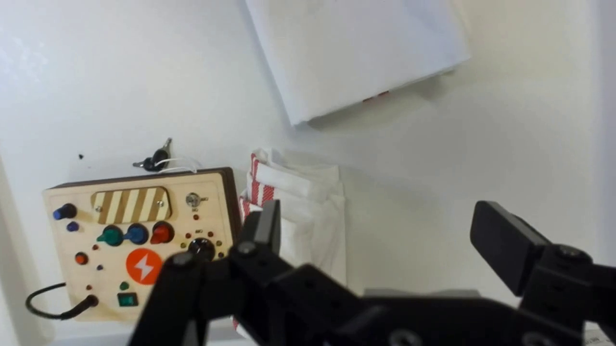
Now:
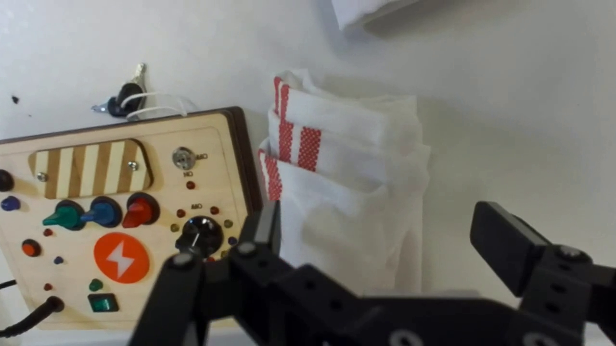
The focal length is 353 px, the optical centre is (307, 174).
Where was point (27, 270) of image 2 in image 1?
[75, 274]
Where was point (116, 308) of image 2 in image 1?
[137, 303]
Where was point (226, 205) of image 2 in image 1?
[218, 231]
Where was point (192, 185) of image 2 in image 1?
[197, 217]
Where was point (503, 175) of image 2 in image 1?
[394, 216]
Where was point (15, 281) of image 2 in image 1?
[65, 283]
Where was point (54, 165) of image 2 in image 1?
[108, 201]
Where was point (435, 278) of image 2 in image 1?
[357, 285]
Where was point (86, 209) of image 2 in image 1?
[125, 232]
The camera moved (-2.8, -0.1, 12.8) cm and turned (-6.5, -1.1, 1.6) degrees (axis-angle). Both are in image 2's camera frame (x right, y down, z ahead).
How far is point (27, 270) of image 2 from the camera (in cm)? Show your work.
Same point in image 1: (75, 274)
Lens distortion: small
Corrected for the turn = (75, 274) rotated by (6.5, 1.1, -1.6) degrees = (93, 237)
Parallax in x = 93 - 27 = 66 px
Pixels from centre = 93 - 307 = -214 px
Depth = (focal length * move right - pixels from centre * move ahead) / parallax = (353 * (-2.8) - (-214) * 12.8) / 66 = (-988.4 - (-2739.2)) / 66 = 1750.8 / 66 = 26.5 cm
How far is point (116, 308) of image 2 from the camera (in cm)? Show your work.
Same point in image 1: (137, 303)
Lens distortion: small
Corrected for the turn = (137, 303) rotated by (6.5, 1.1, -1.6) degrees = (154, 263)
Parallax in y = 263 - 308 = -45 px
Pixels from centre = 263 - 174 = 89 px
Depth = (focal length * move down - pixels from centre * move ahead) / parallax = (353 * (-0.1) - 89 * 12.8) / (-45) = (-35.3 - 1139.2) / (-45) = -1174.5 / (-45) = 26.1 cm
